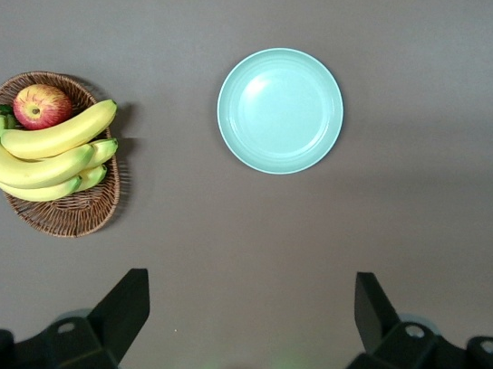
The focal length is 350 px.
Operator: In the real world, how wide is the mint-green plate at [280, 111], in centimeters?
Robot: I'd estimate 20.0 centimeters.
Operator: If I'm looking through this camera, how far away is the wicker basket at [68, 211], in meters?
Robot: It's 0.622 meters away.
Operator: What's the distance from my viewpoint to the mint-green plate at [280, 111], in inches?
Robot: Maybe 22.7 inches.
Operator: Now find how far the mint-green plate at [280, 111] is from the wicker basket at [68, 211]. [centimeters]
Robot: The distance is about 41.7 centimeters.
